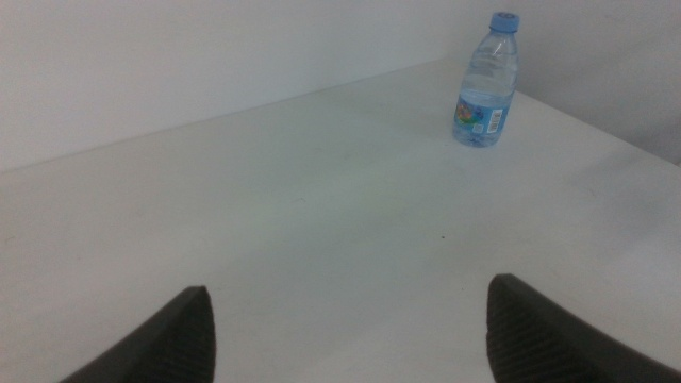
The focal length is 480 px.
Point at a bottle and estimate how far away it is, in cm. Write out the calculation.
Position in the image: (487, 84)
Endpoints: (466, 72), (514, 86)
Apparent size = sqrt((514 - 466)^2 + (86 - 72)^2) = 50 px
Real size: about 6.0 cm
Distance from the camera = focal length * real size / apparent size = 480 * 6.0 / 50 = 57.6 cm
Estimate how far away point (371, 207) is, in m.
0.525
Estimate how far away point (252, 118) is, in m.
0.675
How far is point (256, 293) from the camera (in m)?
0.421
